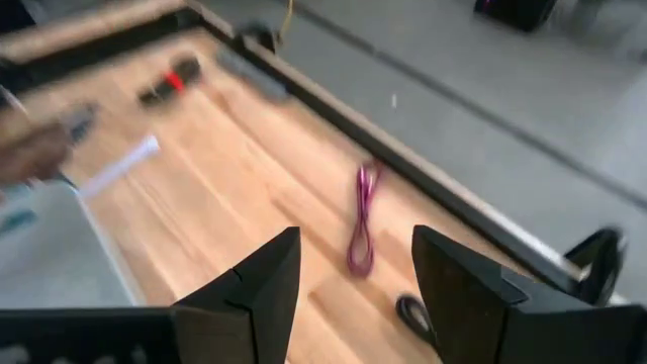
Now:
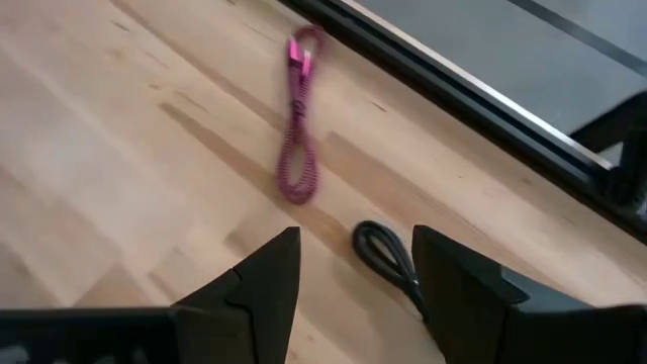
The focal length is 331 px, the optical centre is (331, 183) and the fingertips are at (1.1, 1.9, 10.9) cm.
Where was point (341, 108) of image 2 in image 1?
[391, 216]
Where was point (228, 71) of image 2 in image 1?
[318, 184]
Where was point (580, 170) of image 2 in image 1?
[561, 281]
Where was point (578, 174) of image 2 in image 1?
[560, 284]
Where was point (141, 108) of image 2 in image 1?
[259, 201]
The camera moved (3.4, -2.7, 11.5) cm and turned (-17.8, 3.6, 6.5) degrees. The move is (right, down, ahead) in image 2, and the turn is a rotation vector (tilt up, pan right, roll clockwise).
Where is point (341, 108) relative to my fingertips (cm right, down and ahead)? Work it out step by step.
In image 1: (391, 216)
Lens distortion: small
With the camera's turn undone = (391, 216) rotated by (17.8, -3.6, -6.5) degrees = (368, 106)
Parallax in x = 368 - 341 = 27 px
Pixels from centre = 368 - 331 = 37 px
Depth = (focal length · move right - pixels from centre · move ahead) / parallax = (331 · 3.4 - 37 · 11.5) / 27 = (1125.4 - 425.5) / 27 = 699.9 / 27 = 25.9 cm
Right of the camera = (x - centre x) · depth / focal length = (341 - 331) · 25.9 / 331 = 0.8 cm
Down from the camera = (y - centre y) · depth / focal length = (108 - 183) · 25.9 / 331 = -5.9 cm
Offset = (right, down, depth) - fingertips = (0.8, -5.9, 25.9) - (1.1, 1.9, 10.9) = (-0.3, -7.8, 15.0) cm
Between the fingers? no
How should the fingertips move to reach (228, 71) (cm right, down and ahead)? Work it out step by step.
In image 1: (318, 184)
Lens distortion: small
With the camera's turn undone = (318, 184) rotated by (17.8, -3.6, -6.5) degrees = (290, 81)
Parallax in x = 290 - 228 = 62 px
Pixels from centre = 290 - 331 = -41 px
Depth = (focal length · move right - pixels from centre · move ahead) / parallax = (331 · 3.4 - (-41) · 11.5) / 62 = (1125.4 - (-471.5)) / 62 = 1596.9 / 62 = 25.8 cm
Right of the camera = (x - centre x) · depth / focal length = (228 - 331) · 25.8 / 331 = -8.0 cm
Down from the camera = (y - centre y) · depth / focal length = (71 - 183) · 25.8 / 331 = -8.7 cm
Offset = (right, down, depth) - fingertips = (-8.0, -8.7, 25.8) - (1.1, 1.9, 10.9) = (-9.1, -10.6, 14.9) cm
Between the fingers? no
